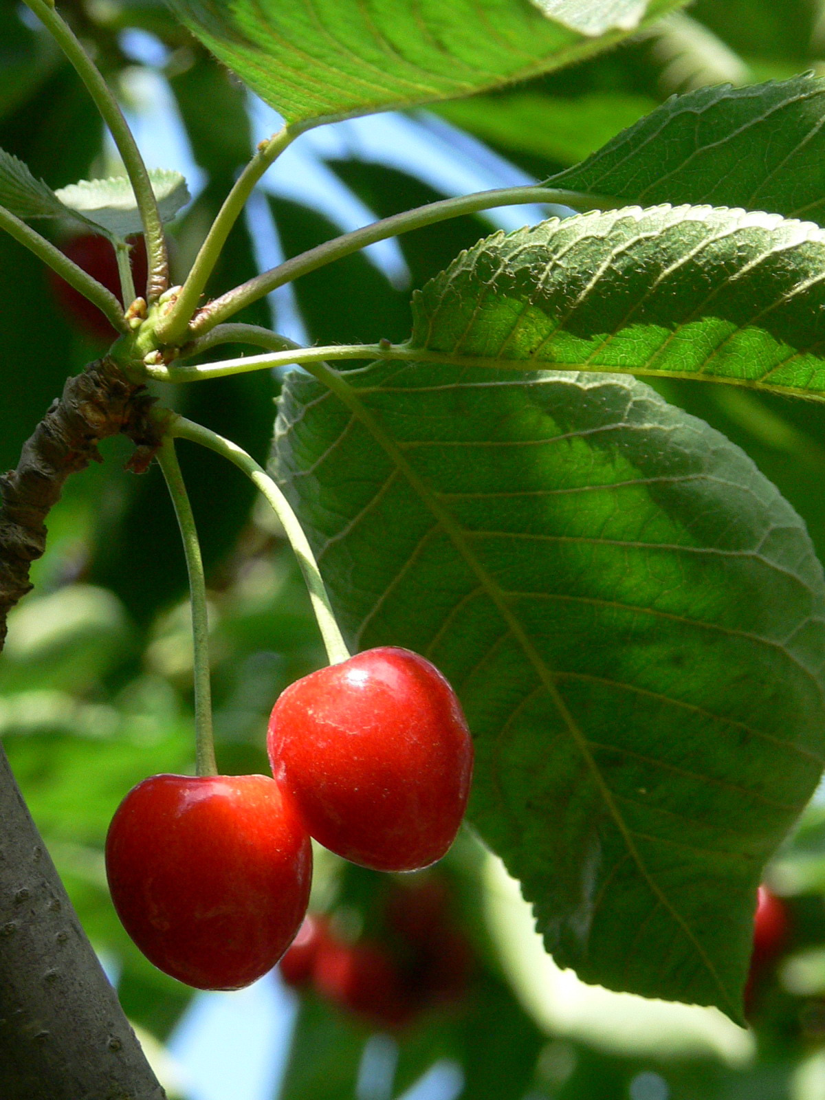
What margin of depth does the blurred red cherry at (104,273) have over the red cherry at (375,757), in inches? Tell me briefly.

6.1 in more distance.

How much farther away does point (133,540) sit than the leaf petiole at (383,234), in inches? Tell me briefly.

Approximately 6.4 in.

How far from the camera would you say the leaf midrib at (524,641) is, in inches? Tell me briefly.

Somewhere near 8.7 in.

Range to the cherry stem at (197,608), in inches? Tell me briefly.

Depth: 7.6 in.

